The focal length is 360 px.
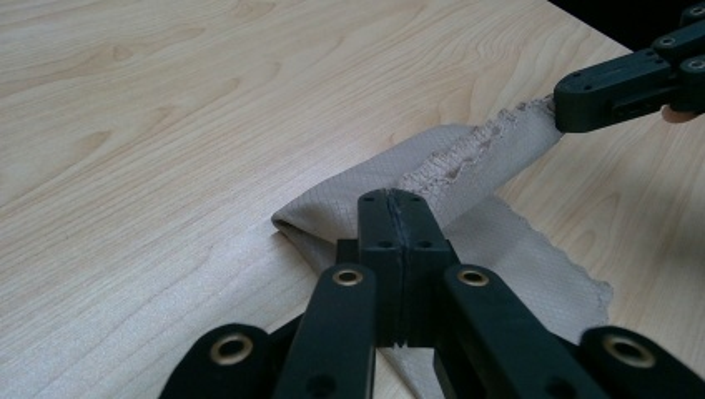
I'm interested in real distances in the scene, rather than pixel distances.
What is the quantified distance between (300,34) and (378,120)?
0.10 m

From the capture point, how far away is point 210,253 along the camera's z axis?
0.17 metres

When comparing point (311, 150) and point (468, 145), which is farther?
point (311, 150)

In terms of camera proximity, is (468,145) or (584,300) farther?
(584,300)

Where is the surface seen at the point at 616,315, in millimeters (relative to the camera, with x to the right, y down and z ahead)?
(145, 63, 195)

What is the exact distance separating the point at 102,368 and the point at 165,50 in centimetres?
19.3

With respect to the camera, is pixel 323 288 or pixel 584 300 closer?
pixel 323 288

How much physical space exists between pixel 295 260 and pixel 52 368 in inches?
3.90

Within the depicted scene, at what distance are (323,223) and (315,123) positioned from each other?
0.313 ft

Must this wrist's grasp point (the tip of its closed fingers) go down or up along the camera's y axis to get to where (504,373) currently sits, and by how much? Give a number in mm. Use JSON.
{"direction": "down", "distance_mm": 17}

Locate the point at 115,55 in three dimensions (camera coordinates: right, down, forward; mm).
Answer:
(-148, -90, 225)

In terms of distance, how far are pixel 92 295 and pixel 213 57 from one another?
0.546ft

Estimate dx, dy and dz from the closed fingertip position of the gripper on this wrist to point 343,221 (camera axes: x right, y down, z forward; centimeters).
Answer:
(-1.4, 0.2, 2.8)

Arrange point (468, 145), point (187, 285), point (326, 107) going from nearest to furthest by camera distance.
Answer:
point (468, 145)
point (187, 285)
point (326, 107)

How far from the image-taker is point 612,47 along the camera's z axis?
38.4cm

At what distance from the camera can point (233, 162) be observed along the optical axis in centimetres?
19.9

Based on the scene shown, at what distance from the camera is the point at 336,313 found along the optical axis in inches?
2.44

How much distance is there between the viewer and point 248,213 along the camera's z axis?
18.3 centimetres

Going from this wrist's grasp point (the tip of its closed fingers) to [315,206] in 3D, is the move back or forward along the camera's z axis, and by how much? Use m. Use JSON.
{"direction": "forward", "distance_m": 0.042}

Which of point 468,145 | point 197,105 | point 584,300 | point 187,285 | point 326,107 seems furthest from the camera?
point 326,107

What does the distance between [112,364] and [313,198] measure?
101 mm

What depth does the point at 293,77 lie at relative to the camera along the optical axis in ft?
0.81

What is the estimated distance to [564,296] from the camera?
0.619 feet

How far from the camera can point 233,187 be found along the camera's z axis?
0.623ft

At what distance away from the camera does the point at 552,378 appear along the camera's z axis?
0.05 m

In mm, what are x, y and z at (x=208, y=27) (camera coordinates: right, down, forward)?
(-103, -125, 260)

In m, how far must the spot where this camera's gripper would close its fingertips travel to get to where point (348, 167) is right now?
0.10
